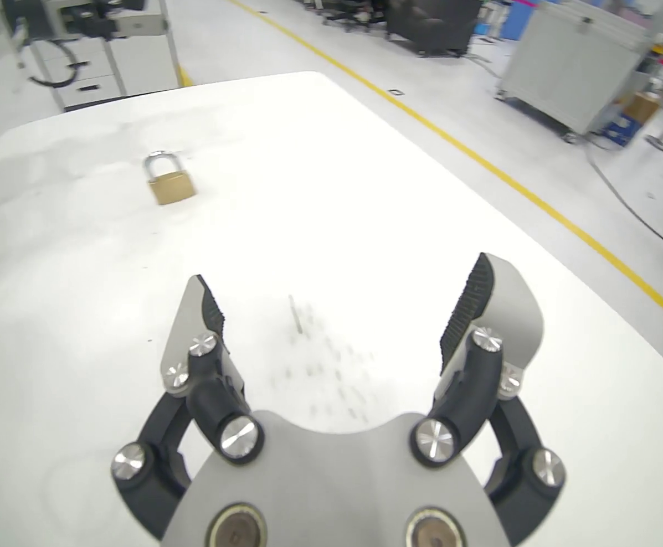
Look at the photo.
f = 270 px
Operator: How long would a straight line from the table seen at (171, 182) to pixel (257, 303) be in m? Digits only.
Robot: 0.184
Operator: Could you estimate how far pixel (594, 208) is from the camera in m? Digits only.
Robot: 1.640
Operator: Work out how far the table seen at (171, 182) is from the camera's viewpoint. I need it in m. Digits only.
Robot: 0.295
